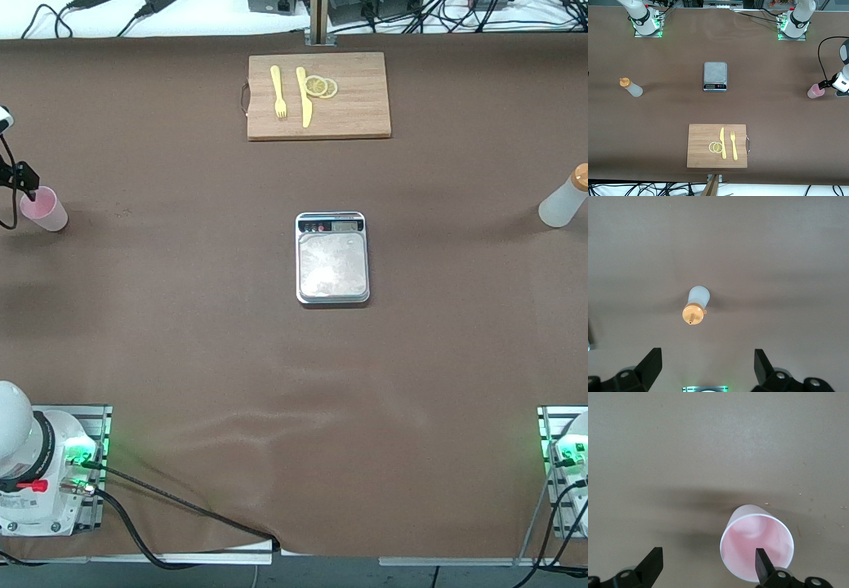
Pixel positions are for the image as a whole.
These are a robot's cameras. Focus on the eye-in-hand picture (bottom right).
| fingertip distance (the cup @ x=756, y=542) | 9.5 cm |
